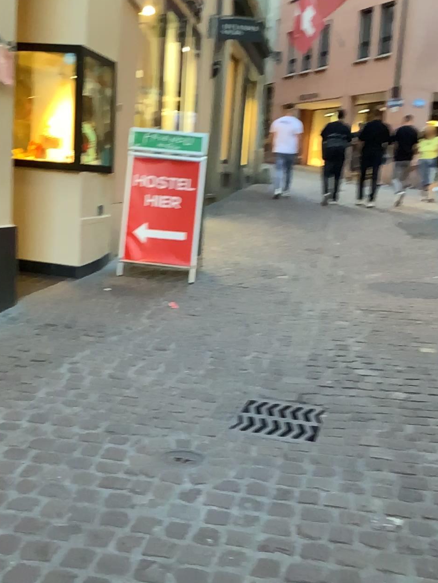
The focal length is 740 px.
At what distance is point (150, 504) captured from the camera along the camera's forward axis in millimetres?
2393

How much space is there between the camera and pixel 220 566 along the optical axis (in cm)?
208

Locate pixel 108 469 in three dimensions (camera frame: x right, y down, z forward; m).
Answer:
(-0.39, 0.63, 2.61)

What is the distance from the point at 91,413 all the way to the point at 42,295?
2022 millimetres

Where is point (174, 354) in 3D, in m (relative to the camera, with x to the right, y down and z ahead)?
(-0.24, 0.34, 4.00)

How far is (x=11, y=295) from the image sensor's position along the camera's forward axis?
4.69 meters

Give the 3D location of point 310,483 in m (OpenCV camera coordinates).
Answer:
(0.32, 0.68, 2.61)

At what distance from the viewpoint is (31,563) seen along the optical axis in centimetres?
201

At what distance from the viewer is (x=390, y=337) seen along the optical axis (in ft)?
14.8

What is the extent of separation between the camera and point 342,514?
7.84 feet

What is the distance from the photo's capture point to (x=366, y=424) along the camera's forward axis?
3176mm

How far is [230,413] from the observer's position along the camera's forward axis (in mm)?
3239

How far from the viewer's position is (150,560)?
6.84 feet
